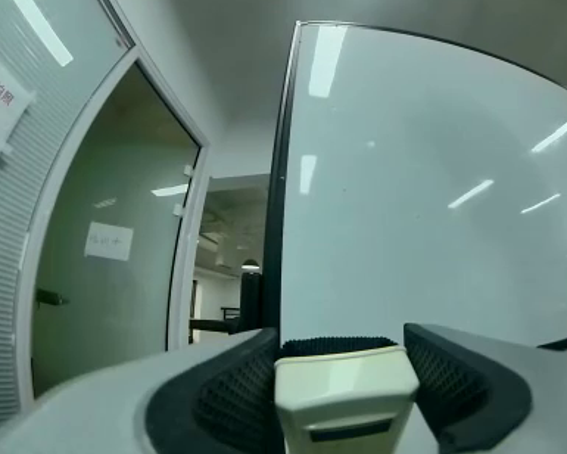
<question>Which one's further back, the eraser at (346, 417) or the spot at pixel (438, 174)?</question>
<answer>Farther: the spot at pixel (438, 174)</answer>
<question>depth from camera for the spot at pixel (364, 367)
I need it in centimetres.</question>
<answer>6.5 cm from the camera.</answer>
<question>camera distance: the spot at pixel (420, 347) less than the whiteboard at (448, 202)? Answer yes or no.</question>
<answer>Yes.</answer>
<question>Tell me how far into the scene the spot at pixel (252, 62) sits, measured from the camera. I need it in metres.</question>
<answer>Looks like 1.602 m.</answer>
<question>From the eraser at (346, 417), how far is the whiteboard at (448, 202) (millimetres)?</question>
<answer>approx 276 mm</answer>
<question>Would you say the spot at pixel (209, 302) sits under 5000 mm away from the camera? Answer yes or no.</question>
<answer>Yes.</answer>
